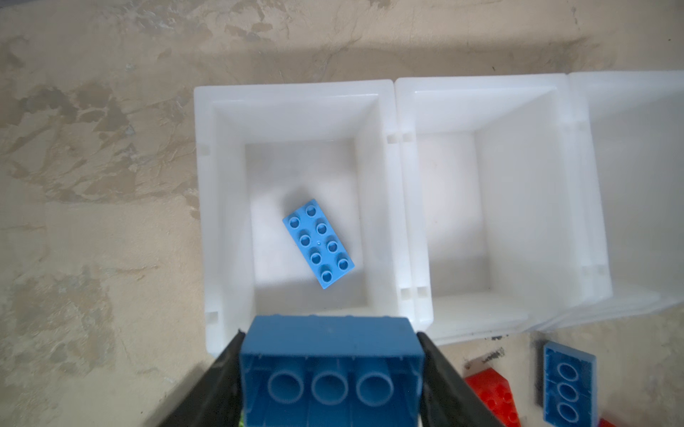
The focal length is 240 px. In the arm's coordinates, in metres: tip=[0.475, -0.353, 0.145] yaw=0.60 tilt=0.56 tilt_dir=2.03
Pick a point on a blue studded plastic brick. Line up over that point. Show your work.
Blue studded plastic brick: at (328, 371)
Going straight down, the gripper lands at: (326, 344)
Gap right in the image: about -0.001 m
Gap up in the image: about -0.002 m
Image right, in the arm's axes = (cos(yaw), sin(yaw)) = (cos(0.60), sin(0.60)) = (0.825, 0.565)
Image up, in the arm's axes = (-sin(yaw), cos(yaw)) = (-0.565, 0.825)
Move = gap right * image right + gap up * image up = -0.001 * (0.825, 0.565) + (-0.002) * (-0.565, 0.825) = (0.000, -0.002) m
Goal = tip + move = (0.475, -0.353) + (0.000, -0.002) = (0.475, -0.355) m
Length of the move = sqrt(0.000^2 + (-0.002)^2) = 0.002 m
Lined up before moving (within 0.02 m)? 0.002 < 0.02, so yes
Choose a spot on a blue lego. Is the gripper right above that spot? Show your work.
Blue lego: at (571, 405)
Going straight down, the gripper lands at: (326, 344)
Gap right in the image: about 0.225 m
Gap up in the image: about -0.102 m
Image right, in the arm's axes = (cos(yaw), sin(yaw)) = (cos(0.60), sin(0.60)) = (0.825, 0.565)
Image up, in the arm's axes = (-sin(yaw), cos(yaw)) = (-0.565, 0.825)
Move = gap right * image right + gap up * image up = 0.225 * (0.825, 0.565) + (-0.102) * (-0.565, 0.825) = (0.243, 0.043) m
Goal = tip + move = (0.475, -0.353) + (0.243, 0.043) = (0.718, -0.310) m
Length of the move = sqrt(0.243^2 + 0.043^2) = 0.247 m
Lined up (within 0.02 m)? 0.247 >= 0.02, so no
